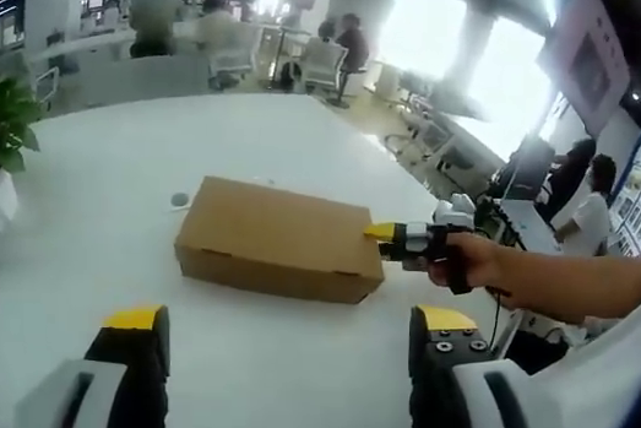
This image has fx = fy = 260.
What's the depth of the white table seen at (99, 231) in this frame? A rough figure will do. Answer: 39 cm
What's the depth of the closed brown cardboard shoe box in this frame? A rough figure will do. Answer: 36 cm
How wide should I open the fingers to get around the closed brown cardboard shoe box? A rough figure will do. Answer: 17 cm
